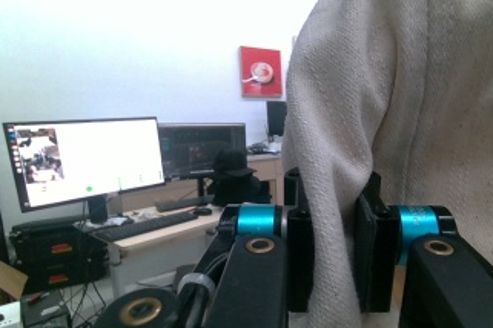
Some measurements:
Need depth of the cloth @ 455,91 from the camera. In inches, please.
5.2 in
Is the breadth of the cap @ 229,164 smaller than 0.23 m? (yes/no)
yes
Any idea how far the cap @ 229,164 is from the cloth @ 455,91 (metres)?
1.705 m
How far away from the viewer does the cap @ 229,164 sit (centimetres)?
178.3 cm
